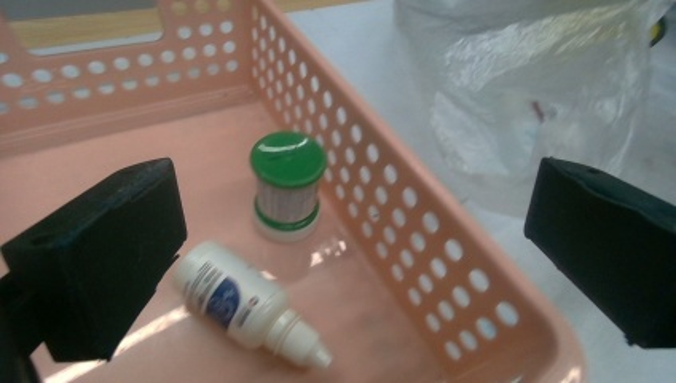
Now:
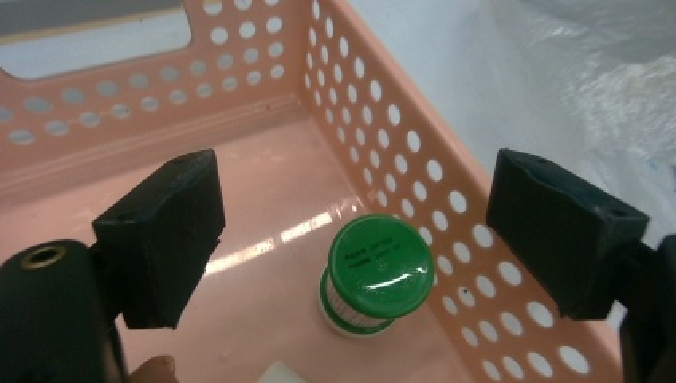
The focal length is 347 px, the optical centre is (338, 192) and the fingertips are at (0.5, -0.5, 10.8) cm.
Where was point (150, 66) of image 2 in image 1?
[131, 52]
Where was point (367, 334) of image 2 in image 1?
[292, 232]
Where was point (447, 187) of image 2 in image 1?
[347, 121]
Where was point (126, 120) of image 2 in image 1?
[111, 96]
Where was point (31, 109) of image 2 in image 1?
[37, 79]
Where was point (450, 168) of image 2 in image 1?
[351, 111]
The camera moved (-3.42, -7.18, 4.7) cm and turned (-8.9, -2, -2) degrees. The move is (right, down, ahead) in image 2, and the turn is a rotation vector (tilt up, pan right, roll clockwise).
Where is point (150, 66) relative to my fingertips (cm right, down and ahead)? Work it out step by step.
Match in image 1: (131, 52)
Lens distortion: small
Without the rotation = (131, 52) rotated by (8.9, 2, 2) degrees = (137, -19)
Shift in y = -19 - 66 = -85 px
Pixels from centre = -19 - 192 = -211 px
Depth = (focal length × move down - pixels from centre × move ahead) / shift = (347 × (-7.18) - (-211) × 4.7) / (-85) = (-2491.46 - (-991.7)) / (-85) = -1499.76 / (-85) = 17.6 cm
Right of the camera = (x - centre x) × depth / focal length = (150 - 338) × 17.6 / 347 = -9.5 cm
Down from the camera = (y - centre y) × depth / focal length = (66 - 192) × 17.6 / 347 = -6.4 cm
Offset = (right, down, depth) - fingertips = (-9.5, -6.4, 17.6) - (0.5, -0.5, 10.8) = (-10.0, -5.9, 6.8) cm
Between the fingers? no
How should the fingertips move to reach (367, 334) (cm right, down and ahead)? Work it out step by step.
Match in image 1: (292, 232)
Lens distortion: small
Without the rotation = (292, 232) rotated by (8.9, 2, 2) degrees = (304, 176)
Shift in y = 176 - 334 = -158 px
Pixels from centre = 176 - 192 = -16 px
Depth = (focal length × move down - pixels from centre × move ahead) / shift = (347 × (-7.18) - (-16) × 4.7) / (-158) = (-2491.46 - (-75.2)) / (-158) = -2416.26 / (-158) = 15.3 cm
Right of the camera = (x - centre x) × depth / focal length = (367 - 338) × 15.3 / 347 = 1.3 cm
Down from the camera = (y - centre y) × depth / focal length = (334 - 192) × 15.3 / 347 = 6.3 cm
Offset = (right, down, depth) - fingertips = (1.3, 6.3, 15.3) - (0.5, -0.5, 10.8) = (0.8, 6.8, 4.5) cm
Between the fingers? no
